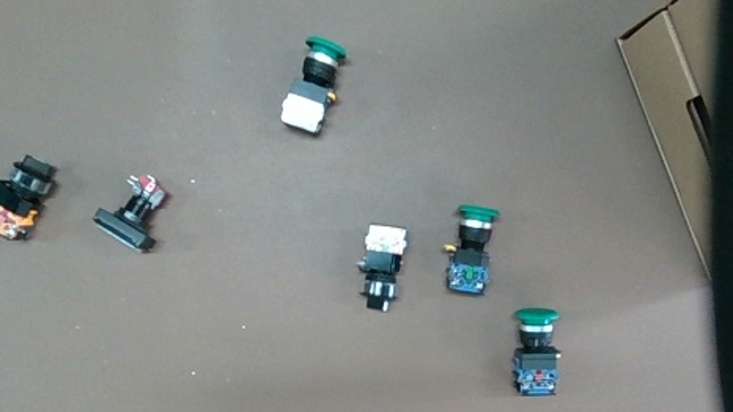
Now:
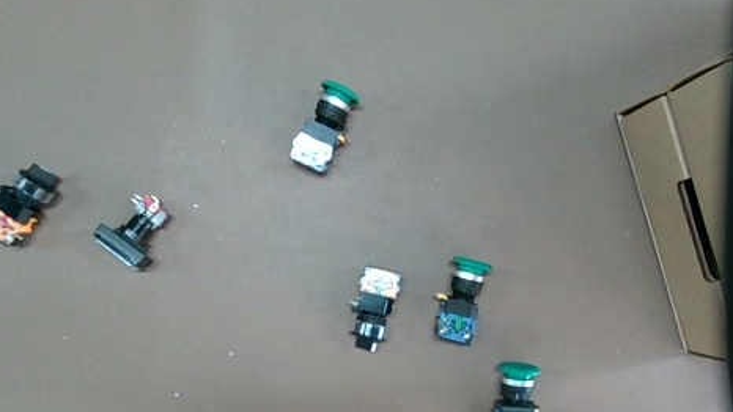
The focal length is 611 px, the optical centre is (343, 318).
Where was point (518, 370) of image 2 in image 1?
[535, 315]
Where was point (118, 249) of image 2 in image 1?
[120, 232]
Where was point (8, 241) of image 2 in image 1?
[11, 235]
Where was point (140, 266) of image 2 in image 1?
[144, 247]
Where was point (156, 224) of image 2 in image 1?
[154, 203]
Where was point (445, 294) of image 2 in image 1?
[454, 245]
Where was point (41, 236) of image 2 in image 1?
[43, 228]
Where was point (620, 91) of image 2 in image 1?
[618, 14]
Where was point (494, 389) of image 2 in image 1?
[513, 337]
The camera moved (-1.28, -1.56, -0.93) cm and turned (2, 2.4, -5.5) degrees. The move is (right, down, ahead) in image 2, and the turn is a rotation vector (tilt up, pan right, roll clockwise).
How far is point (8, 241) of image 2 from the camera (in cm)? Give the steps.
Same point in image 1: (11, 235)
Lens distortion: small
Without the rotation = (11, 235) rotated by (-2, -2.4, 5.5) degrees = (-12, 222)
Disparity in x = -12 - 8 = -20 px
Pixels from centre = -12 - 343 = -355 px
Depth = (focal length × move right - pixels from centre × move ahead) / disparity = (611 × (-1.28) - (-355) × (-0.93)) / (-20) = (-782.08 - 330.15) / (-20) = -1112.23 / (-20) = 55.6 cm
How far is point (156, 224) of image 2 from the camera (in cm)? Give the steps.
Same point in image 1: (154, 203)
Lens distortion: small
Without the rotation = (154, 203) rotated by (-2, -2.4, 5.5) degrees = (138, 205)
Disparity in y = 205 - 224 = -19 px
Pixels from centre = 205 - 318 = -113 px
Depth = (focal length × move down - pixels from centre × move ahead) / disparity = (611 × (-1.56) - (-113) × (-0.93)) / (-19) = (-953.16 - 105.09) / (-19) = -1058.25 / (-19) = 55.7 cm
